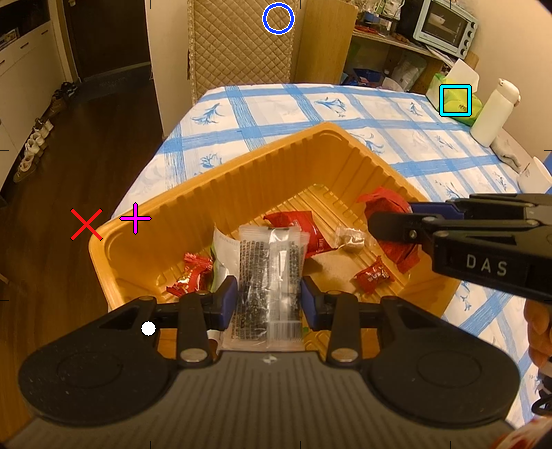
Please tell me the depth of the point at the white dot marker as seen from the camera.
The camera is 3 inches from the point at the white dot marker.
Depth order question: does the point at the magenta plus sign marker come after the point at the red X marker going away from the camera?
no
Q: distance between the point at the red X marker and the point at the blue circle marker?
50 inches or so.
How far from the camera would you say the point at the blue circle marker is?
31 inches from the camera.
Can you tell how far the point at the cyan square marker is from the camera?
I'd estimate 18 inches.
